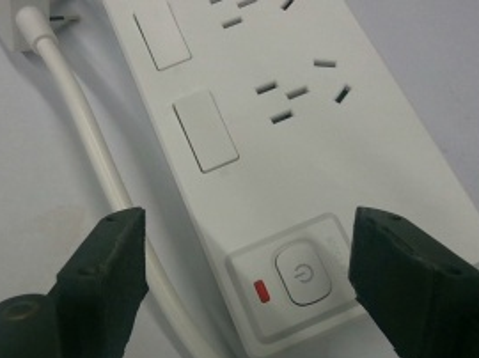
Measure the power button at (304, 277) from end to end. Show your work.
Real size ~ 1.8 cm
Opposite edges: (290, 246), (315, 301)
Size in the image = sqrt((315 - 290)**2 + (301 - 246)**2) = 60 px
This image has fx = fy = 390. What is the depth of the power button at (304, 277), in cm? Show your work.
Depth = focal length * real size / size in the image = 390 * 1.8 / 60 = 11.7 cm
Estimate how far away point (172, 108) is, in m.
0.14
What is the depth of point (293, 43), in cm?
14.1
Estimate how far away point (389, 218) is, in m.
0.09
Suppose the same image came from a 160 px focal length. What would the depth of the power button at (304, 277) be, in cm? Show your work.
Depth = focal length * real size / size in the image = 160 * 1.8 / 60 = 4.8 cm
